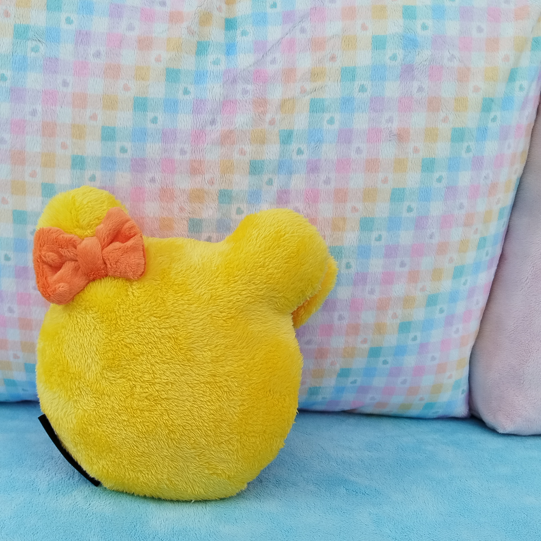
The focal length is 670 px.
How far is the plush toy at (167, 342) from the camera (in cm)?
49.0
